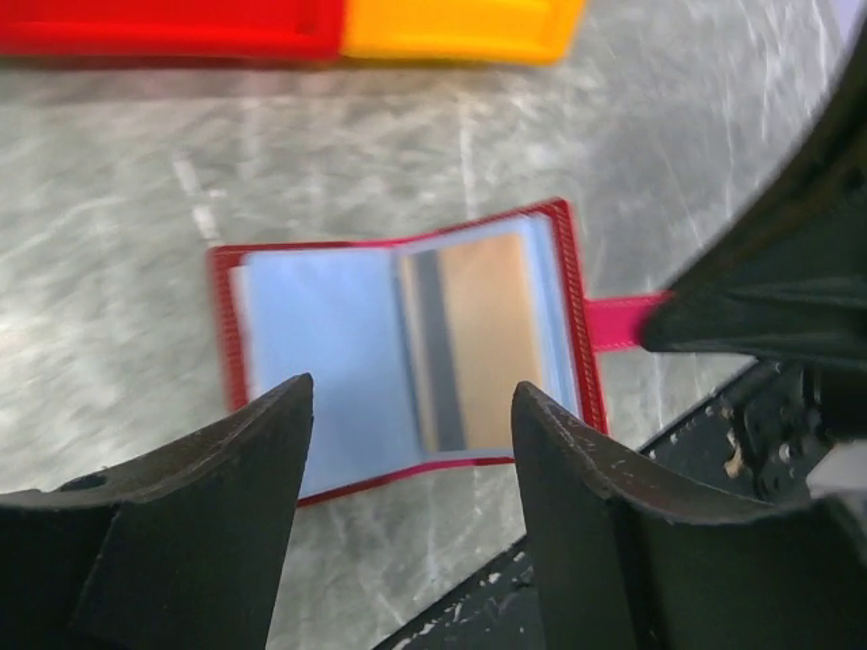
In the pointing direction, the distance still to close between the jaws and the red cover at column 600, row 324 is 49mm.
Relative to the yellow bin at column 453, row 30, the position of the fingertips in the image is lower.
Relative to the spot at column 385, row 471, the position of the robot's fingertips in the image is higher.
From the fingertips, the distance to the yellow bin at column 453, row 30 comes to 164mm.
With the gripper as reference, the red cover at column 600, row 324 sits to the right.
